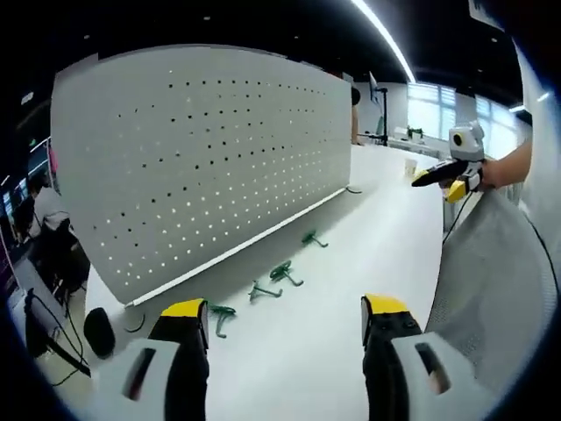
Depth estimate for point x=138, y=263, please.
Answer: Roughly 21.4 centimeters.
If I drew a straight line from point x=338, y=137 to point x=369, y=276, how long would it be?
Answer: Roughly 39.7 centimeters.
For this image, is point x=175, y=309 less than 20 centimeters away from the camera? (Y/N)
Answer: Y.
